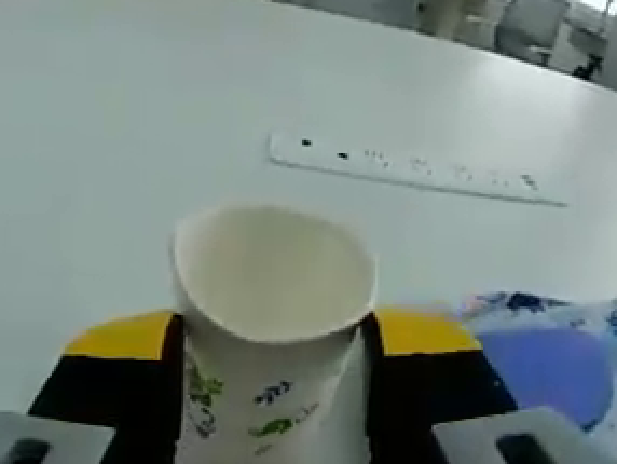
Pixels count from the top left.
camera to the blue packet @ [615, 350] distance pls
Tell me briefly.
About 23.3 centimeters.

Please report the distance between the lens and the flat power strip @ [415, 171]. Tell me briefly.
38.5 centimeters, roughly.

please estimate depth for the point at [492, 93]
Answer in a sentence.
The depth is 63.6 centimeters.

